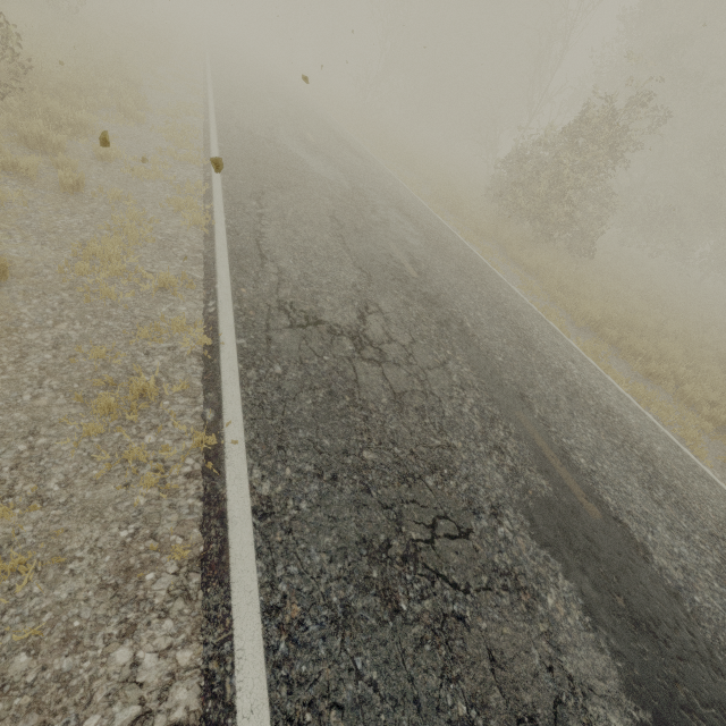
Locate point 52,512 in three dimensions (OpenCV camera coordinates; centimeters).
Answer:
(-209, 101, 245)

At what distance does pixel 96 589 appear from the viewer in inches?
87.7

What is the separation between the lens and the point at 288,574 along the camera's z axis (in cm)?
252

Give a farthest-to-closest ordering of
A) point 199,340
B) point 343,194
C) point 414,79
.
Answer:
point 414,79 > point 343,194 > point 199,340

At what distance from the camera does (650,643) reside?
9.87 ft

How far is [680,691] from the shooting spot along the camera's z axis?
9.16 feet

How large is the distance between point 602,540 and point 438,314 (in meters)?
3.88

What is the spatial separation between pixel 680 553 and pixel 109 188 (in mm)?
9398

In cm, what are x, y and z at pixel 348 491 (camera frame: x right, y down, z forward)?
(-12, 111, 313)

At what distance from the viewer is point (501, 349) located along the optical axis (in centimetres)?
619

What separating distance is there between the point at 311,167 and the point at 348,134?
1095cm

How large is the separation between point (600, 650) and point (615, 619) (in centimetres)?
38

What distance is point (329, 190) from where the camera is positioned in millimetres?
9734

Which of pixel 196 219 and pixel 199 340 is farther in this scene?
pixel 196 219

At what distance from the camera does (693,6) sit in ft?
60.9

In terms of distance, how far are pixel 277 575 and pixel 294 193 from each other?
8213mm

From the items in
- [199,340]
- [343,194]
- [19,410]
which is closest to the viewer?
[19,410]

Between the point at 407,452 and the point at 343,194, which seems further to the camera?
the point at 343,194

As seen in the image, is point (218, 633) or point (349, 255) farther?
point (349, 255)

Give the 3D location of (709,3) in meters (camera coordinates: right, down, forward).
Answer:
(15.87, -16.44, 16.62)

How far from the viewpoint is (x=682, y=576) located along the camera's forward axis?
3717 millimetres

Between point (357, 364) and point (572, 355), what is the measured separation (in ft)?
17.0

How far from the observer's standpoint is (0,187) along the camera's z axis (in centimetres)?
498
